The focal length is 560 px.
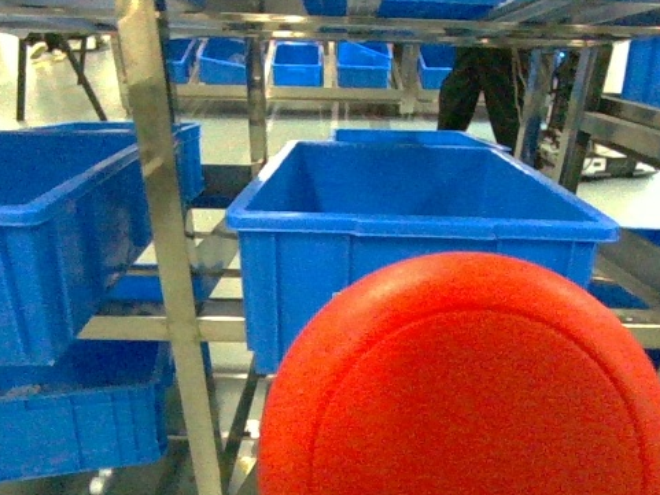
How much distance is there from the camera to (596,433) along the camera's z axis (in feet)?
0.211

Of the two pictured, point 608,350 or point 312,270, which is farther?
point 312,270

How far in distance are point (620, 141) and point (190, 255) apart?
878 mm

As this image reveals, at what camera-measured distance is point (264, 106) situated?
50.60 inches

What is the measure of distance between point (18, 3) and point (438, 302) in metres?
0.846

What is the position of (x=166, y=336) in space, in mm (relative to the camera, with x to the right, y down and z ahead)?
(-209, 115, 717)

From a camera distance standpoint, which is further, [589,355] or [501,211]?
[501,211]

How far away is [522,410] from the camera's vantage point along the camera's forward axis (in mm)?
65

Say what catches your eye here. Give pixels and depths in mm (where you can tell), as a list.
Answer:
- red button (471, 429): 66 mm
- deep blue container (416, 222)

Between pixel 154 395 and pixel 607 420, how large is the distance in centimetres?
100.0

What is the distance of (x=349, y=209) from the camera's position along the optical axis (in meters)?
0.947

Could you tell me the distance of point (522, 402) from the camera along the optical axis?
2.56 inches

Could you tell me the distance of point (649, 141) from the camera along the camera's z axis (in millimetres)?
990

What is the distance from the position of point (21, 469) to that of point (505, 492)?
110.2 cm

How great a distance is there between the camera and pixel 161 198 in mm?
616

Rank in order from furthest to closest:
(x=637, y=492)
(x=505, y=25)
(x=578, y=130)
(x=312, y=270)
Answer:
(x=578, y=130) → (x=505, y=25) → (x=312, y=270) → (x=637, y=492)

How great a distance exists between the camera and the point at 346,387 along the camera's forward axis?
68 mm

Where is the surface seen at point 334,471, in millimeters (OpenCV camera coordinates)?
(0, 28, 67)
